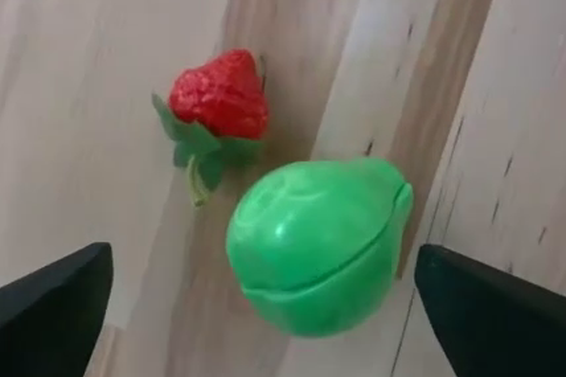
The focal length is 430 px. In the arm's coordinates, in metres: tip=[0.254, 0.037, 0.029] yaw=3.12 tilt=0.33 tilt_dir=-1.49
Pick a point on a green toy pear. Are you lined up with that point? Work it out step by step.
Green toy pear: at (322, 213)
Where the gripper would land: (275, 265)
Offset right in the picture ≈ 0.012 m
Offset up in the picture ≈ 0.013 m
Picture right, in the arm's axes = (cos(yaw), sin(yaw)) = (cos(3.12), sin(3.12)) = (-1.000, 0.022)
Picture up, in the arm's axes = (-sin(yaw), cos(yaw)) = (-0.022, -1.000)
Move = offset right · picture right + offset up · picture up = 0.012 · (-1.000, 0.022) + 0.013 · (-0.022, -1.000) = (-0.012, -0.013) m
Target = tip + move = (0.254, 0.037) + (-0.012, -0.013) = (0.242, 0.024) m
Length of the move = √((-0.012)² + (-0.013)²) = 0.018 m
Lined up (within 0.02 m)? 0.018 < 0.02, so yes
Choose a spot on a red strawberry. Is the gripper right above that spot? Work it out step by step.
Red strawberry: at (216, 99)
Where the gripper would land: (275, 265)
Offset right in the picture ≈ -0.017 m
Offset up in the picture ≈ 0.046 m
Picture right, in the arm's axes = (cos(yaw), sin(yaw)) = (cos(3.12), sin(3.12)) = (-1.000, 0.022)
Picture up, in the arm's axes = (-sin(yaw), cos(yaw)) = (-0.022, -1.000)
Move = offset right · picture right + offset up · picture up = -0.017 · (-1.000, 0.022) + 0.046 · (-0.022, -1.000) = (0.016, -0.046) m
Target = tip + move = (0.254, 0.037) + (0.016, -0.046) = (0.270, -0.009) m
Length of the move = √(0.016² + (-0.046)²) = 0.049 m
Lined up (within 0.02 m)? 0.049 ≥ 0.02, so no
